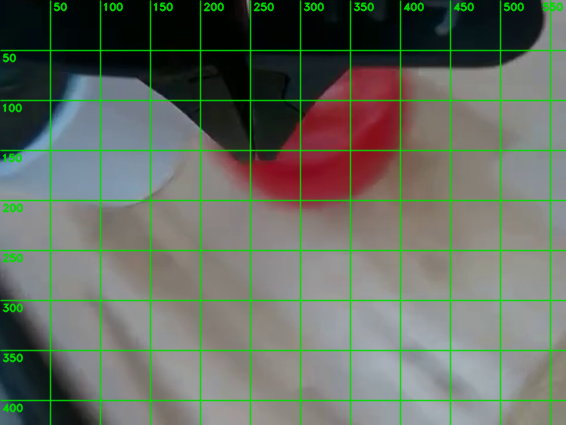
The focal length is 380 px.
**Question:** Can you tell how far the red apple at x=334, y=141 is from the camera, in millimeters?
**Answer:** 182 mm

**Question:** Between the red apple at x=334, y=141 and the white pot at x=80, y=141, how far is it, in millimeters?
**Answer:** 109 mm

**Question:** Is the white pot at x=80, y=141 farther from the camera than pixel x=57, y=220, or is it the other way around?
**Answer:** pixel x=57, y=220

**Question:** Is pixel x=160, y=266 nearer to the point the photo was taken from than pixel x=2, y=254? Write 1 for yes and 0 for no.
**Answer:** 1

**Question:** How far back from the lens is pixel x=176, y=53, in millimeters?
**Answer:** 52 mm

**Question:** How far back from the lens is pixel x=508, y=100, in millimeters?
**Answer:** 165 mm

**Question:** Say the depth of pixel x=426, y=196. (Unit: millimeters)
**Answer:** 170 mm

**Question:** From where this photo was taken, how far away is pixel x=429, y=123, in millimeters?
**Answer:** 175 mm

